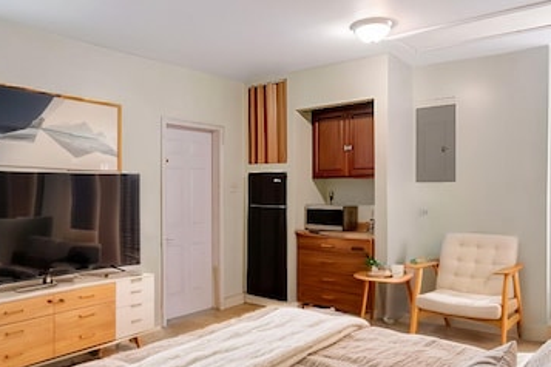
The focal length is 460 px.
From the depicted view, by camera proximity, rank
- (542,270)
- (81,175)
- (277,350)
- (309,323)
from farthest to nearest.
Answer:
(542,270), (81,175), (309,323), (277,350)

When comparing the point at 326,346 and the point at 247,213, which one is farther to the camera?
the point at 247,213

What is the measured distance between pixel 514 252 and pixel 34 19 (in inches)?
168

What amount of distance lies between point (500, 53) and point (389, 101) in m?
1.06

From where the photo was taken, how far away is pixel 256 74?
4.96 metres

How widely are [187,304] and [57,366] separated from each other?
1544mm

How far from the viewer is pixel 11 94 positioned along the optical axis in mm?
3252

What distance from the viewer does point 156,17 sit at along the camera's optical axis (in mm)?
3219

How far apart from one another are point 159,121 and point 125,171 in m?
0.64

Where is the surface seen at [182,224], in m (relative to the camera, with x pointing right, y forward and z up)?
(-0.97, 4.76, -0.43)

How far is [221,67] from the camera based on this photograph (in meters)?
4.61

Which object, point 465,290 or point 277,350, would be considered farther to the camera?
point 465,290

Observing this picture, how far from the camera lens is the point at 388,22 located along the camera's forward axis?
11.0ft

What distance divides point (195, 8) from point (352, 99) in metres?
1.95

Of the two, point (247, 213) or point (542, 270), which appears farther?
point (247, 213)

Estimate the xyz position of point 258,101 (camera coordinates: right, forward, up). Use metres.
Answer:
(-0.20, 5.23, 0.93)

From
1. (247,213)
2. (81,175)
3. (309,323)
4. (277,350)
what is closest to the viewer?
(277,350)

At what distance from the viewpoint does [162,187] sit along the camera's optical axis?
435 cm

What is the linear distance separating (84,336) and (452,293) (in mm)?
3050

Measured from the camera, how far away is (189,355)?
198 cm

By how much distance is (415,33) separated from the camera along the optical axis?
3.65 metres

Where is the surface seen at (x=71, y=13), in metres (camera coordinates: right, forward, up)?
(-1.39, 3.09, 1.15)

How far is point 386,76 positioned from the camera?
4330 mm
